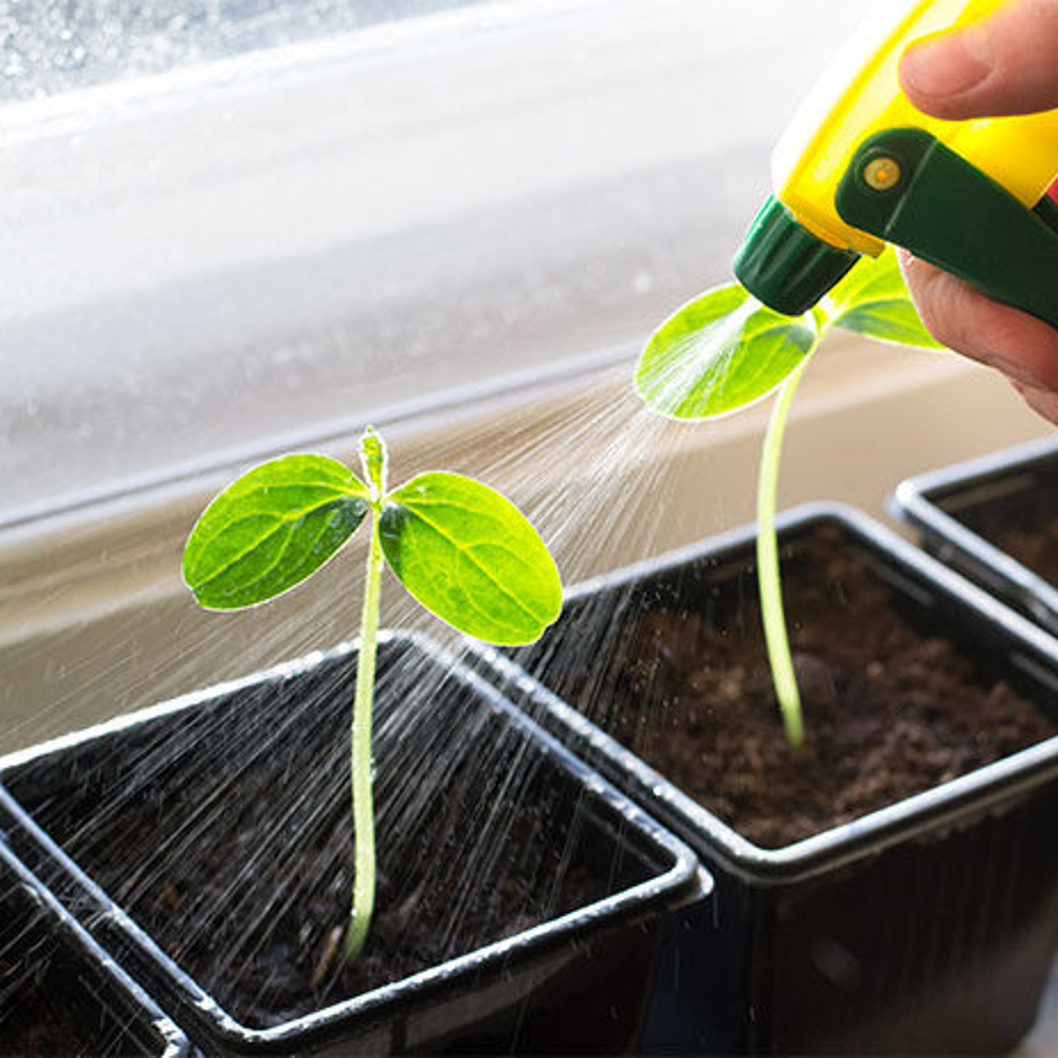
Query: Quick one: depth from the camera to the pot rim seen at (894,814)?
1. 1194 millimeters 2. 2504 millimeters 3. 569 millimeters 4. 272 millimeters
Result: 3. 569 millimeters
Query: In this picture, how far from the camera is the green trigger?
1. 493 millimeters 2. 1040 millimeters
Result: 1. 493 millimeters
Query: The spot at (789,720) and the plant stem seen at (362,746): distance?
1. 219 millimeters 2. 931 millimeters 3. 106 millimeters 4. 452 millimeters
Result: 3. 106 millimeters
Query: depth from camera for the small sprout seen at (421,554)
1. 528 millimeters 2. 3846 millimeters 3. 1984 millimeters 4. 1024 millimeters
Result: 1. 528 millimeters
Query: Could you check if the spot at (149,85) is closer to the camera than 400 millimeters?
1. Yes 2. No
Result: 2. No
